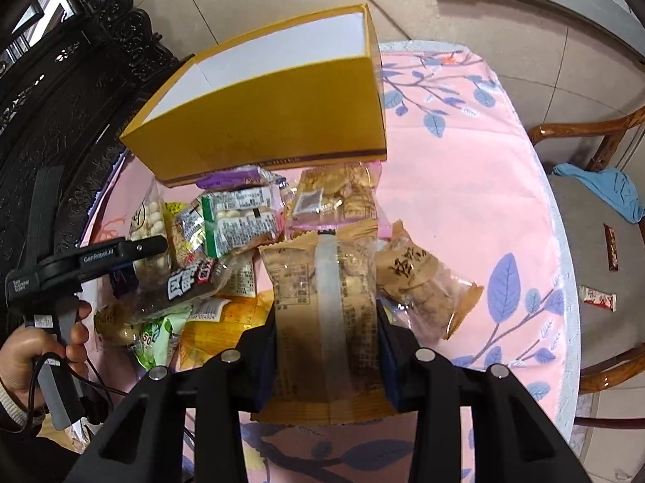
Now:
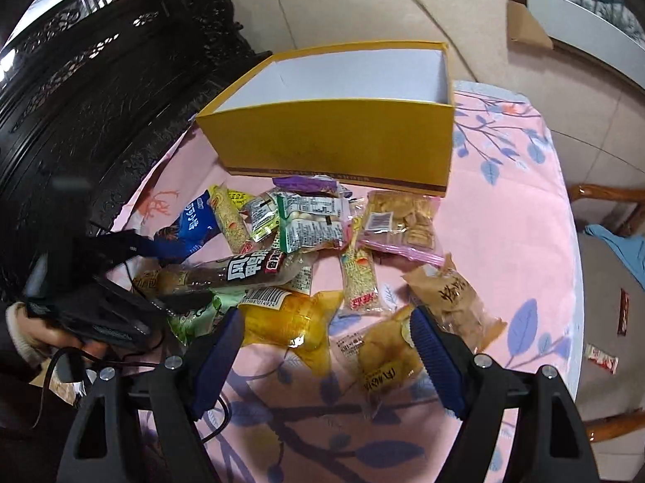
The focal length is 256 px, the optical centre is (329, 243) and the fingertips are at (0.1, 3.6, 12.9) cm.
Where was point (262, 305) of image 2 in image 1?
[203, 320]
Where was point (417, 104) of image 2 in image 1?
[329, 64]
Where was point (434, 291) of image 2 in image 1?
[384, 268]
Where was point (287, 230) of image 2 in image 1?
[215, 233]
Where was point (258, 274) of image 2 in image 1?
[193, 287]
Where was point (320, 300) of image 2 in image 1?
[264, 301]
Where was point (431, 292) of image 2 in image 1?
[381, 270]
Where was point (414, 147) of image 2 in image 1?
[337, 112]
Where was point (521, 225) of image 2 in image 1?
[480, 173]
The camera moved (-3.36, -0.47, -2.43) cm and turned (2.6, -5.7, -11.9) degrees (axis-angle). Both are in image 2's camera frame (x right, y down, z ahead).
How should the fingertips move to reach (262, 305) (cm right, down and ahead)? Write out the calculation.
Same point in image 1: (203, 320)
Lens distortion: too large to triangulate
Depth by eye ≈ 20.4 cm
Right of the camera ≈ -5.6 cm
Down from the camera ≈ 5.2 cm
Offset = (right, down, depth) - fingertips = (-5.6, 5.2, 20.4) - (0.1, 3.6, 12.9) = (-5.7, 1.6, 7.5) cm
Is that point where the fingertips would close? no
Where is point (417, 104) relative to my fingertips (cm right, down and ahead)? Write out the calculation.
Same point in image 1: (329, 64)
Lens distortion: too large to triangulate
Depth by eye ≈ 18.2 cm
Right of the camera ≈ 7.4 cm
Down from the camera ≈ -11.6 cm
Offset = (right, down, depth) - fingertips = (7.4, -11.6, 18.2) - (0.1, 3.6, 12.9) = (7.3, -15.2, 5.3) cm
Is that point where the fingertips would close? no
